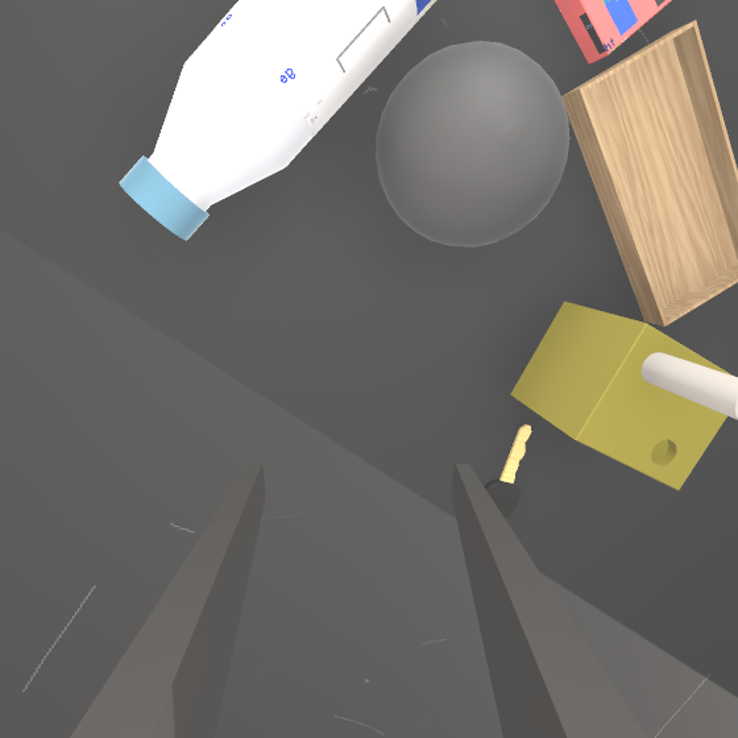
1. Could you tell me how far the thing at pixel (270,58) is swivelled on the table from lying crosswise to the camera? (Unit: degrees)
46
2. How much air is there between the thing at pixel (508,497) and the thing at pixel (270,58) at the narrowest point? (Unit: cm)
17.4
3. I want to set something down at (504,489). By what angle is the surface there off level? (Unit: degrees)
1
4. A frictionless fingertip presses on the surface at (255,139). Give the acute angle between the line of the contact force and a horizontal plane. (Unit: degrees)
56
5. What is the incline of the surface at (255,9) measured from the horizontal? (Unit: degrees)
39
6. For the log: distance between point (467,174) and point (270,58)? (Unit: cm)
7.4
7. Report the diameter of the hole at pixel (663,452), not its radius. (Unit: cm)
1.2
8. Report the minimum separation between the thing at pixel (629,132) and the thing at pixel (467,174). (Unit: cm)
3.1
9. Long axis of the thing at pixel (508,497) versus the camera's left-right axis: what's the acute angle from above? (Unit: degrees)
72
